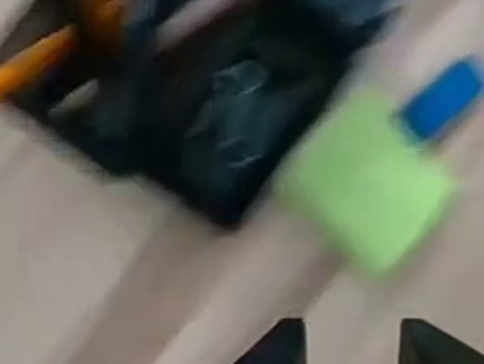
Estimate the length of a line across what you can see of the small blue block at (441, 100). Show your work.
Actual span ≈ 5.1 cm
Opposite edges: (410, 130), (483, 63)
Span in pixels = √((483 − 410)² + (130 − 63)²) = 99 px
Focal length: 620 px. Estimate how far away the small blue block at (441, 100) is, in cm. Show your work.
Depth = focal length × actual span ÷ span in pixels = 620 × 5.1 ÷ 99 = 31.9 cm
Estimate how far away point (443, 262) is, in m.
0.329
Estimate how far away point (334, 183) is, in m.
0.297
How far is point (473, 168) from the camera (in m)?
0.323
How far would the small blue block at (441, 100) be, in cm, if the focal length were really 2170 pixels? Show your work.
Depth = focal length × actual span ÷ span in pixels = 2170 × 5.1 ÷ 99 = 111.8 cm
